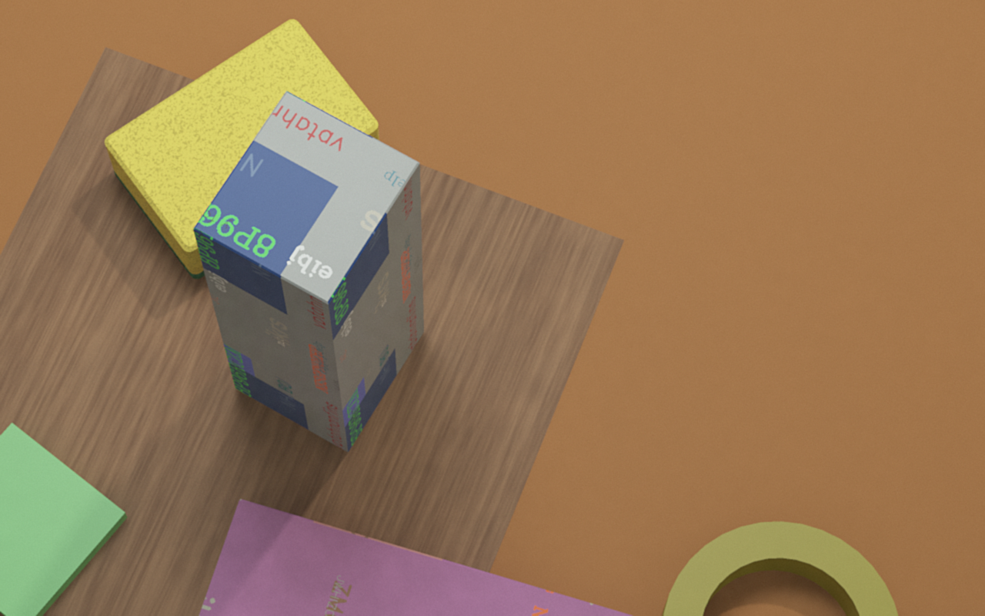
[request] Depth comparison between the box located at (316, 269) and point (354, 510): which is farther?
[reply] I'd go with point (354, 510).
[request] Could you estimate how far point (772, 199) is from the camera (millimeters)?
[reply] 1184mm, roughly.
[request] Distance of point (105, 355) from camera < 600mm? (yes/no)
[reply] No
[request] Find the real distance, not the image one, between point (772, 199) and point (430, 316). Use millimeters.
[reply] Approximately 183mm.
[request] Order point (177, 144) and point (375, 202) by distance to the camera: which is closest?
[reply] Point (375, 202), it seems.
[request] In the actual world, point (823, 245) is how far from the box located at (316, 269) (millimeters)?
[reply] Approximately 331mm.
